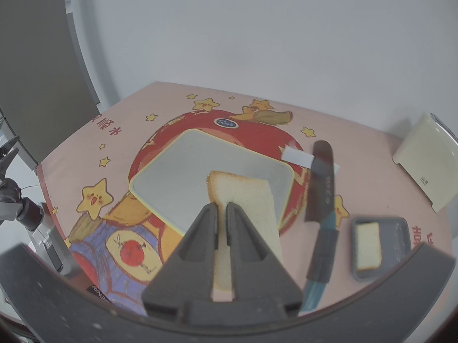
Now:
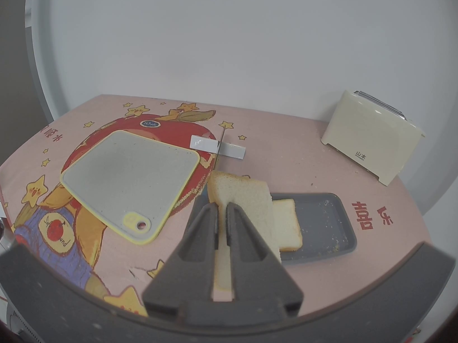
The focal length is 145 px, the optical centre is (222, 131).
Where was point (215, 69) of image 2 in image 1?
[295, 67]
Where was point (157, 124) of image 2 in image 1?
[235, 125]
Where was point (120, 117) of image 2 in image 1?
[188, 112]
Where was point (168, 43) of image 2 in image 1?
[243, 32]
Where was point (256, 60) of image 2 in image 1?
[341, 63]
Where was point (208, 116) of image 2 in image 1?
[286, 118]
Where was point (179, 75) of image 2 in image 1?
[252, 68]
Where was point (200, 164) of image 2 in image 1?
[295, 180]
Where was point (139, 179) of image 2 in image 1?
hidden
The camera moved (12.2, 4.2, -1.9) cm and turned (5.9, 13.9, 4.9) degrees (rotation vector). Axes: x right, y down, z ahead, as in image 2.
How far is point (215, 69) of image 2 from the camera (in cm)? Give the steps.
Same point in image 1: (295, 67)
Lens distortion: too large to triangulate
Depth by eye ≈ 45.2 cm
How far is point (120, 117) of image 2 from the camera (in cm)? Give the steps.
Same point in image 1: (188, 112)
Lens distortion: too large to triangulate
Depth by eye ≈ 40.0 cm
